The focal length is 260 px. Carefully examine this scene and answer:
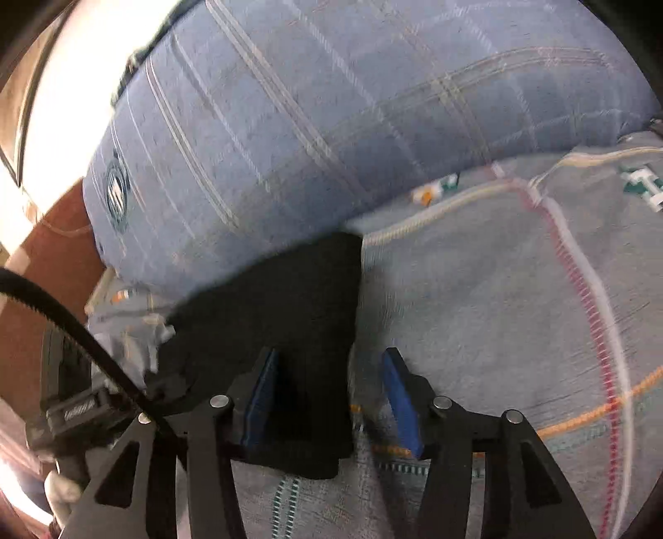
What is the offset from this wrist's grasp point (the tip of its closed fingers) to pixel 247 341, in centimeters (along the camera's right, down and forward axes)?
(-5.3, 0.0, 3.0)

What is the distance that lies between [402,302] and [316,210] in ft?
0.576

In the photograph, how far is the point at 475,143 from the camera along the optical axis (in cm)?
20.7

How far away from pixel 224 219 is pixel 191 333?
7.56 inches

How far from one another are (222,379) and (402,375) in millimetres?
111

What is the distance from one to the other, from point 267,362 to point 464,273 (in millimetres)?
137

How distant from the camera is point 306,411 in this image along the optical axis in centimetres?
12.0

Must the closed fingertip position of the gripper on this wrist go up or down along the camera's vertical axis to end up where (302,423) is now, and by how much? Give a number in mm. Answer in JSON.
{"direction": "down", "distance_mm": 34}

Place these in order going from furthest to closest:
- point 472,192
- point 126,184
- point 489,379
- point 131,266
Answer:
1. point 131,266
2. point 126,184
3. point 472,192
4. point 489,379

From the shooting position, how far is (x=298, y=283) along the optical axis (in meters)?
0.176

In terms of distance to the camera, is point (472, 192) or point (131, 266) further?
point (131, 266)

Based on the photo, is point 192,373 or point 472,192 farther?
point 472,192

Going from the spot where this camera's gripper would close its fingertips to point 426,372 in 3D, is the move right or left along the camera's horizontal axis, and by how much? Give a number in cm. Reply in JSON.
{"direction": "right", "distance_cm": 5.6}

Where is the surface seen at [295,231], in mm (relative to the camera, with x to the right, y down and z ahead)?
(-41, -69, 327)

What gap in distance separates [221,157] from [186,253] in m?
0.182

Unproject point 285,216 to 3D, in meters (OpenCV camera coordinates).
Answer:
(-0.052, -0.086, 0.312)

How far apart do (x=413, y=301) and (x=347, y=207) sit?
0.538 ft

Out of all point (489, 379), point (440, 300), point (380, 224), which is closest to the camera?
point (489, 379)

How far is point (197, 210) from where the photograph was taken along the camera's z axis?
1.085 feet

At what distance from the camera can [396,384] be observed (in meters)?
0.099

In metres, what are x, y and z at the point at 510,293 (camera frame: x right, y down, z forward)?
(0.111, 0.005, 0.126)

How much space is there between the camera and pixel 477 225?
17.3cm

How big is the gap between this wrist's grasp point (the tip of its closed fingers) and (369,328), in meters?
0.056

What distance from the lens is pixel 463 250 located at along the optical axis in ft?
0.552

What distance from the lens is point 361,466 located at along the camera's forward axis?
11.1 centimetres

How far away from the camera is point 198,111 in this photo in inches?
9.87

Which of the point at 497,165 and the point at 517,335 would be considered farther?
the point at 497,165
